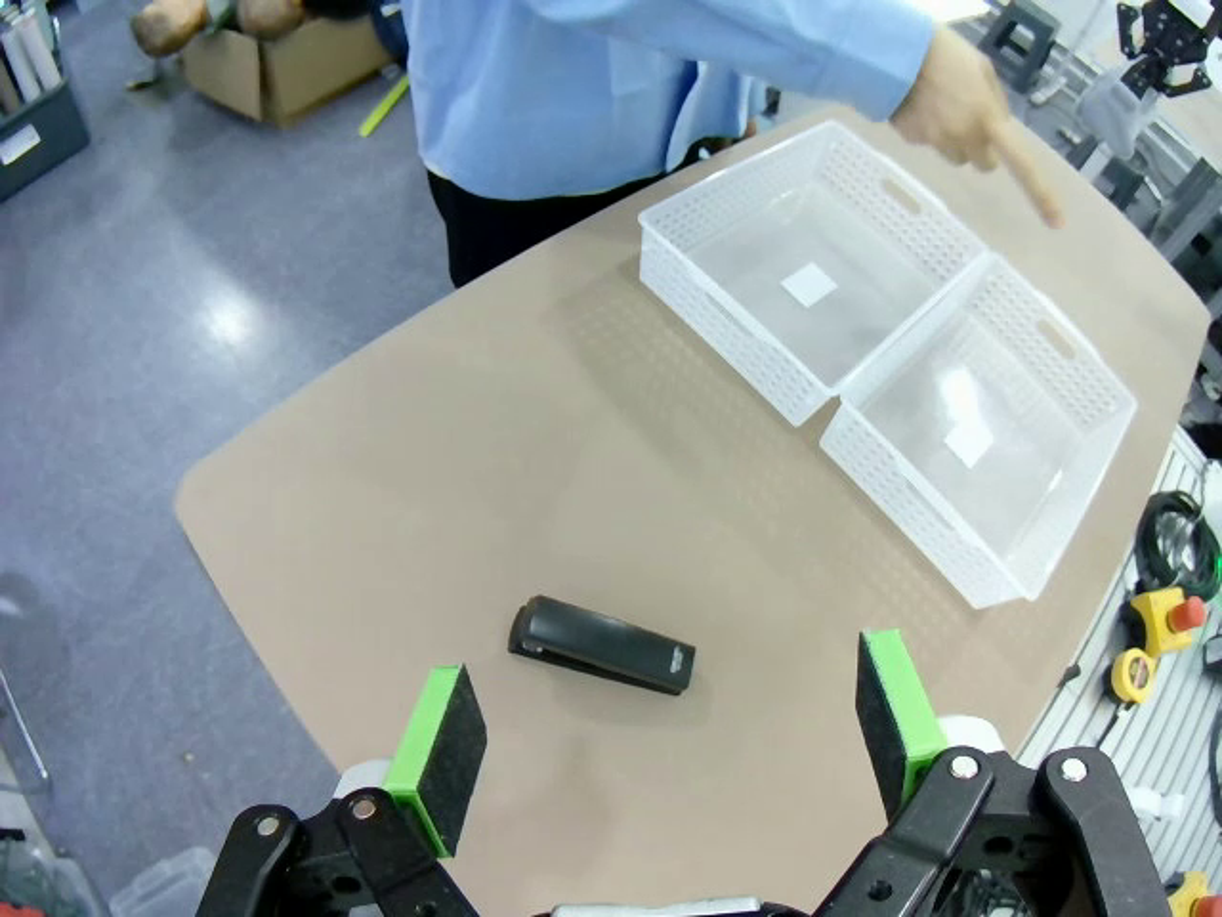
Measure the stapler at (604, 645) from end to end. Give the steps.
Physical size ≈ 11.7 cm
Opposite edges: (515, 621), (691, 670)
Apparent size = √((691 − 515)² + (670 − 621)²) = 183 px
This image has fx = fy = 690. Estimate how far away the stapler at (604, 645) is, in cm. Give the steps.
Depth = focal length × physical size / apparent size = 690 × 11.7 / 183 = 44.1 cm
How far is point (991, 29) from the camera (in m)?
2.50
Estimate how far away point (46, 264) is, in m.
1.57
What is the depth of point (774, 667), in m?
0.47
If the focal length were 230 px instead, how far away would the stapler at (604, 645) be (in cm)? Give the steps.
Depth = focal length × physical size / apparent size = 230 × 11.7 / 183 = 14.7 cm
